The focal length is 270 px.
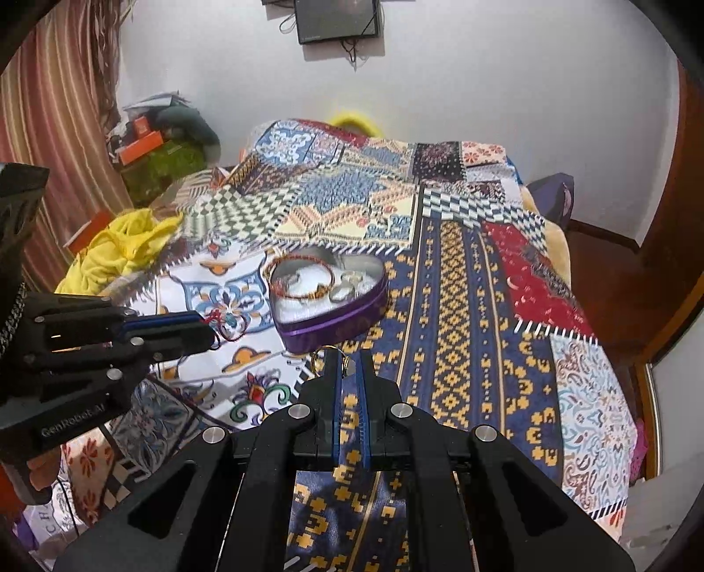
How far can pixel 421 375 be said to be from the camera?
17.4 cm

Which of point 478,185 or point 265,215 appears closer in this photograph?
point 265,215

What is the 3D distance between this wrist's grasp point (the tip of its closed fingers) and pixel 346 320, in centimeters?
7.1

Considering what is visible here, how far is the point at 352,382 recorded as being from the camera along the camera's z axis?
0.586 feet

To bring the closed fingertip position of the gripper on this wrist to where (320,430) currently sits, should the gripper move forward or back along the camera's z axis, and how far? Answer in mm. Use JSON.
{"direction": "back", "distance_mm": 55}

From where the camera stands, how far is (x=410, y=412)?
77 millimetres

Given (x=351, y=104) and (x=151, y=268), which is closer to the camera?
(x=151, y=268)

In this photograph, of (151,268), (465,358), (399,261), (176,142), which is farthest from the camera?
(176,142)

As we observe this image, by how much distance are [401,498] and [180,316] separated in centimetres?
16.5

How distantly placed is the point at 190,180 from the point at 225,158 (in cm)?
69.1

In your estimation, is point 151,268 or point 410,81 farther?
point 410,81

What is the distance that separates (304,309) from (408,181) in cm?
48.4

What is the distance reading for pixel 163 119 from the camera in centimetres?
109.9

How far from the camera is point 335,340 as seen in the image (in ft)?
0.68

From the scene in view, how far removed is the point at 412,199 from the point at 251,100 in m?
1.49

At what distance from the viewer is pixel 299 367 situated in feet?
0.64

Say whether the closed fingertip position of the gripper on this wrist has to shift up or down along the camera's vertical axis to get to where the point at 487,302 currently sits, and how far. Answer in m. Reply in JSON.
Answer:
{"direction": "up", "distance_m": 0.027}

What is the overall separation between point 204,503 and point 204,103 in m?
1.96

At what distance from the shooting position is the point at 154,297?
0.757ft

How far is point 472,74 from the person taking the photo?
0.88m

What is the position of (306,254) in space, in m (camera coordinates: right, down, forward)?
(-0.035, -0.034, 0.255)

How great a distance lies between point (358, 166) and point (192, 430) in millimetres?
597

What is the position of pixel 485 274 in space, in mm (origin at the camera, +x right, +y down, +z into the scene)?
(136, -15, 235)

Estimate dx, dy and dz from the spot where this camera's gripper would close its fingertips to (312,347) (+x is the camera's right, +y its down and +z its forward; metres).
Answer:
(-0.025, 0.007, 0.074)

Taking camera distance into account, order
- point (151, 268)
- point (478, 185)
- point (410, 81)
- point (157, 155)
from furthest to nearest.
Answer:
point (157, 155) → point (410, 81) → point (478, 185) → point (151, 268)

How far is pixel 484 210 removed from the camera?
1.200ft

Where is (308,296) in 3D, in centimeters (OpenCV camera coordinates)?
(-2.8, 0.5, 21.7)
